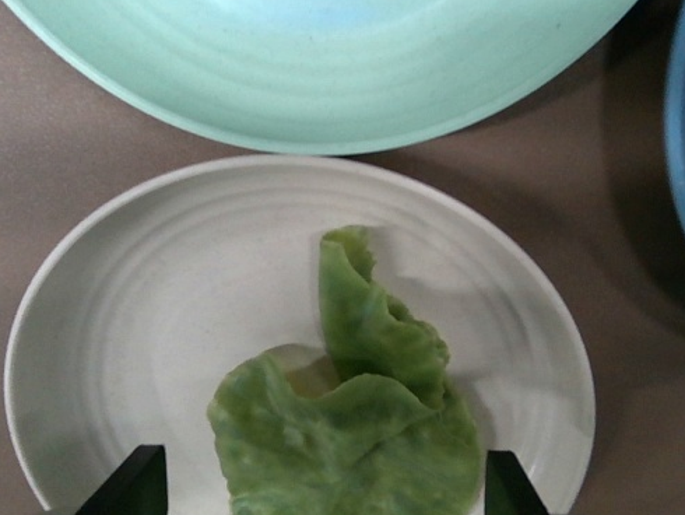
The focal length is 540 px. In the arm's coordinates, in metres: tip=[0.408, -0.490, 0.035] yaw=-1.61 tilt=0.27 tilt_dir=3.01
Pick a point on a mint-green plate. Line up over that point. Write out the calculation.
Mint-green plate: pixel (323, 41)
Spot straight below the gripper: (331, 431)
Offset right in the picture: about 0.001 m
Offset up in the picture: about 0.123 m
Picture right, in the arm's axes = (cos(yaw), sin(yaw)) = (cos(-1.61), sin(-1.61)) = (-0.039, -0.999)
Picture up, in the arm's axes = (-sin(yaw), cos(yaw)) = (0.999, -0.039)
Move = offset right * picture right + offset up * picture up = 0.001 * (-0.039, -0.999) + 0.123 * (0.999, -0.039) = (0.123, -0.006) m
New position = tip + move = (0.408, -0.490) + (0.123, -0.006) = (0.531, -0.496) m
Distance to move = sqrt(0.123^2 + (-0.006)^2) = 0.123 m
Lined up already (within 0.02 m)? 0.123 >= 0.02, so no
